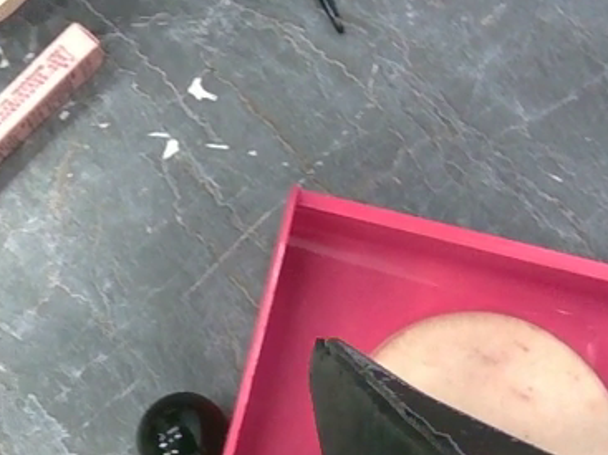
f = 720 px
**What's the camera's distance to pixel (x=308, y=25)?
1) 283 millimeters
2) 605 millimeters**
1)

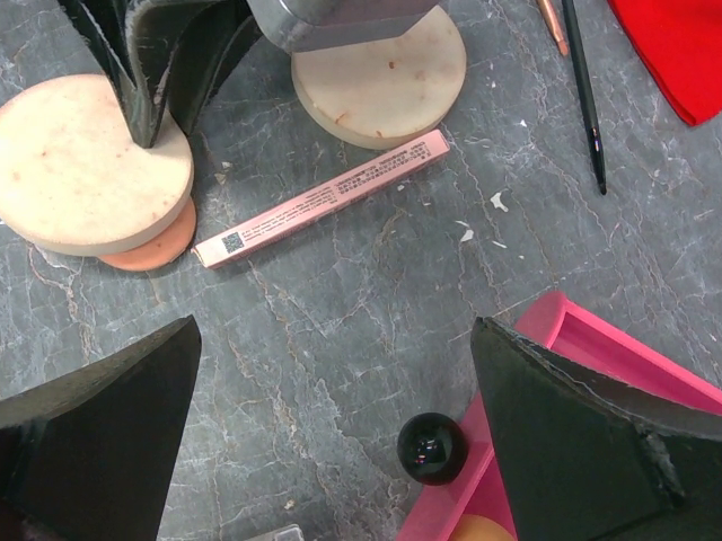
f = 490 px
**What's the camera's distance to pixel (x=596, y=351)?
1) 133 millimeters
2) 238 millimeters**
2)

